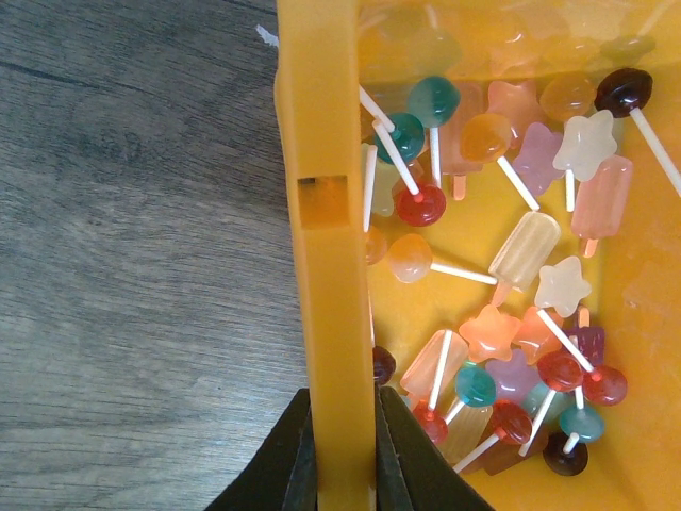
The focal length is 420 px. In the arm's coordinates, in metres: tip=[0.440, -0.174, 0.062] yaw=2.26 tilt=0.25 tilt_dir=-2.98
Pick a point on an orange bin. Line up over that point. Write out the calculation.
Orange bin: at (342, 45)
Spot straight below the gripper: (347, 411)
Offset right in the image: about -0.003 m
Offset up in the image: about 0.070 m
Image right, in the arm's axes = (cos(yaw), sin(yaw)) = (cos(2.26), sin(2.26)) = (-0.636, 0.772)
Image up, in the arm's axes = (-sin(yaw), cos(yaw)) = (-0.772, -0.636)
Move = offset right * image right + offset up * image up = -0.003 * (-0.636, 0.772) + 0.070 * (-0.772, -0.636) = (-0.052, -0.047) m
Target = tip + move = (0.440, -0.174) + (-0.052, -0.047) = (0.388, -0.221) m
Distance to move = sqrt((-0.052)^2 + (-0.047)^2) = 0.070 m
Lined up before the move (within 0.02 m)? 0.070 >= 0.02, so no
